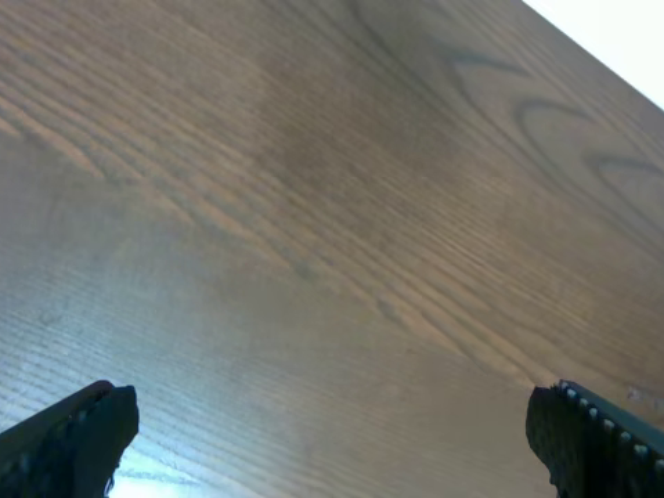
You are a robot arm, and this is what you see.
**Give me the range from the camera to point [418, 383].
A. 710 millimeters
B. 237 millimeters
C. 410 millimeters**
C. 410 millimeters

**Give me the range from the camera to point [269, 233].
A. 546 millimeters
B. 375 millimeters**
B. 375 millimeters

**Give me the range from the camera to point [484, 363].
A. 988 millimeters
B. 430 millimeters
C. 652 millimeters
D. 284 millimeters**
B. 430 millimeters

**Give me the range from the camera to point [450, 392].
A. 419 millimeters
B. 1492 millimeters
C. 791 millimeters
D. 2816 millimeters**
A. 419 millimeters

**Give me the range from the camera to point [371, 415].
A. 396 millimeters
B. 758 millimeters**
A. 396 millimeters

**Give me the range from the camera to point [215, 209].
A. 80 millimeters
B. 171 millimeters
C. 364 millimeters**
C. 364 millimeters

